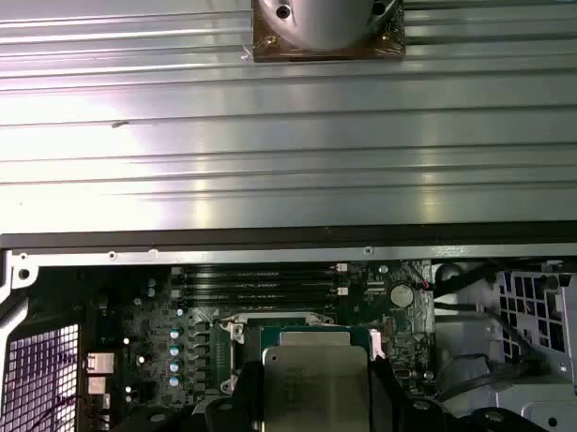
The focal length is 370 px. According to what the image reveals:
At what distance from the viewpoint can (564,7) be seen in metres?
0.39

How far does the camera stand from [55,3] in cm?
41.7

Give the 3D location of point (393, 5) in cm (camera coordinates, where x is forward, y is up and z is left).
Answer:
(36.8, 21.0, -10.4)

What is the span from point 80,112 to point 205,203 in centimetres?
17.5

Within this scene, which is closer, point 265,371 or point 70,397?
point 265,371

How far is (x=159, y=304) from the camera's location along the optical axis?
34.3 centimetres

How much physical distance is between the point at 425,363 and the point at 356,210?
0.509 ft

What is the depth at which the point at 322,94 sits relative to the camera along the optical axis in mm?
391

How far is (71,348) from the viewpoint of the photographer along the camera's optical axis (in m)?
0.30

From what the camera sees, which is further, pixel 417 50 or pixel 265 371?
pixel 417 50

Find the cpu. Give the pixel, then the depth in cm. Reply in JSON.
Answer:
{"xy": [315, 392], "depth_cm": 14.7}

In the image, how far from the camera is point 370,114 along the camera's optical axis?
0.39m

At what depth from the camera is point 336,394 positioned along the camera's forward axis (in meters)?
0.15

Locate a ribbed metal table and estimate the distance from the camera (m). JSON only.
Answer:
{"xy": [269, 128], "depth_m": 0.390}

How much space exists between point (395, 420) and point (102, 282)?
0.872ft

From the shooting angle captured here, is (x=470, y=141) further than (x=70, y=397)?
Yes

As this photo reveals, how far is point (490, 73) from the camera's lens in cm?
38.6

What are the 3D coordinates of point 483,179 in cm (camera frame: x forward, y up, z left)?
(37.7, 3.7, -19.8)

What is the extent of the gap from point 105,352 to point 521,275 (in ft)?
1.17
